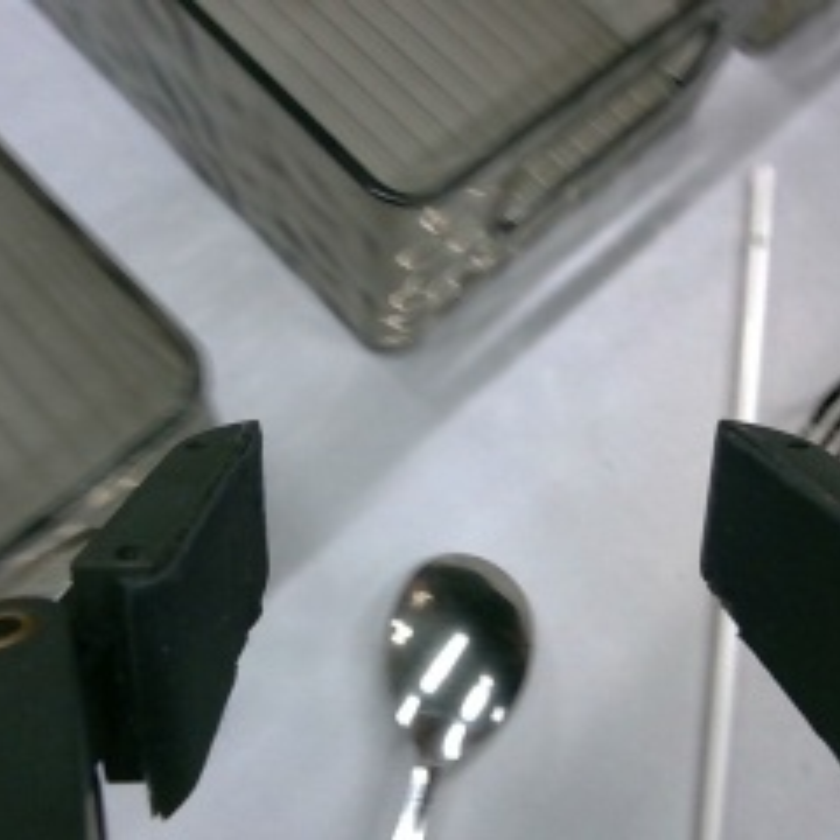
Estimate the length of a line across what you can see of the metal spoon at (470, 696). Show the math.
Real size ≈ 3.1 cm
Edges: (393, 696), (516, 696)
Size in the image = 516 - 393 = 123 px
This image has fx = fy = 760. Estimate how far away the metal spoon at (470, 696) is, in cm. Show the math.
Depth = focal length · real size / size in the image = 760 · 3.1 / 123 = 19.2 cm
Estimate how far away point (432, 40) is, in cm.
25.9
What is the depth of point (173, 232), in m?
0.228
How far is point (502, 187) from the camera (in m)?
0.172
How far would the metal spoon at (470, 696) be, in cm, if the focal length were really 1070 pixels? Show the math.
Depth = focal length · real size / size in the image = 1070 · 3.1 / 123 = 27.0 cm
